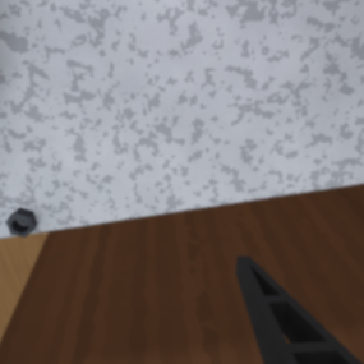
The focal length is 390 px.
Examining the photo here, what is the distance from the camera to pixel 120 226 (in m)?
0.751

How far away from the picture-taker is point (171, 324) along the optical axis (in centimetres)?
51.4

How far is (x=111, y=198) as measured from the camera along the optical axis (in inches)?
7.93

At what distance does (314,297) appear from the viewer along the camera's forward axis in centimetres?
53.0

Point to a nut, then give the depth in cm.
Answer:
(18, 227), 20.1 cm

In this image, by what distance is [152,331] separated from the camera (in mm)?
508

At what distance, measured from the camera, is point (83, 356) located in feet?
1.588

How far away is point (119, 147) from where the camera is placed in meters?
0.190
